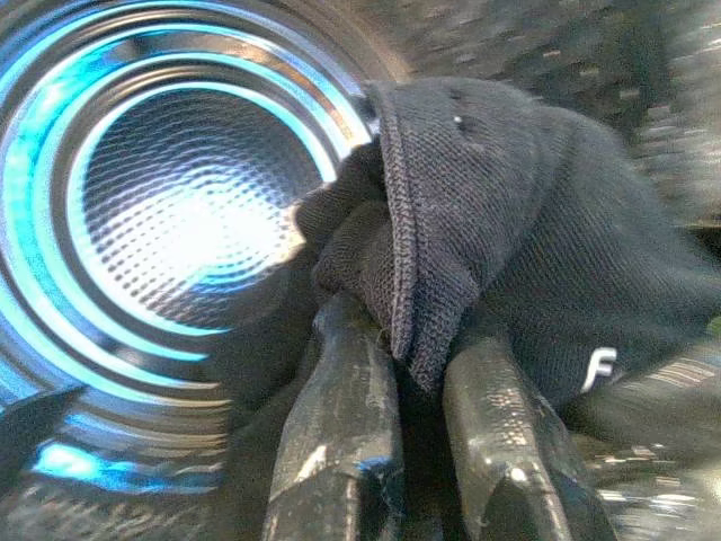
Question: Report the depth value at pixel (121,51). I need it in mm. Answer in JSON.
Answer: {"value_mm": 485}

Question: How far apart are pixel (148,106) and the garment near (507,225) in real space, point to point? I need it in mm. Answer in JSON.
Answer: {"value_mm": 552}

